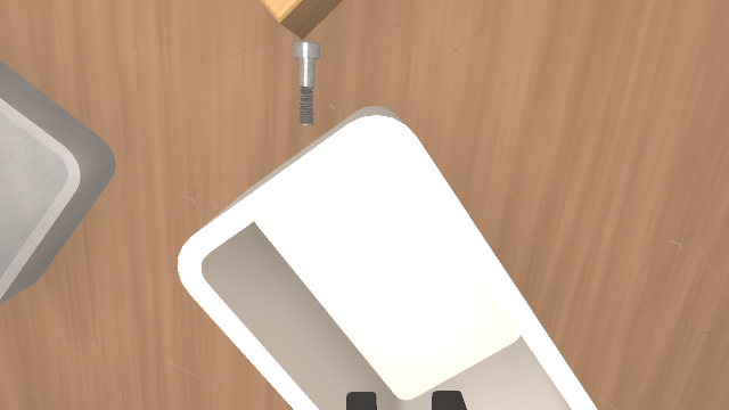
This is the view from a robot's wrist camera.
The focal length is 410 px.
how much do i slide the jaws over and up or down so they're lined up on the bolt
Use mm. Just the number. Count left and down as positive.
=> 29, -75
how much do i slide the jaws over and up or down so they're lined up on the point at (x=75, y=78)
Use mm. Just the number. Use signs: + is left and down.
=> 118, -76
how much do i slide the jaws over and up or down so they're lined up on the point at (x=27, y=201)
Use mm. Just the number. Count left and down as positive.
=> 145, -27
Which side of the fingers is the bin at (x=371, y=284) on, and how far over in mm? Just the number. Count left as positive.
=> 5
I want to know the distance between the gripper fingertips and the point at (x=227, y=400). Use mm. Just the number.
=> 135
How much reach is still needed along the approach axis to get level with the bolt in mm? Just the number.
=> 75
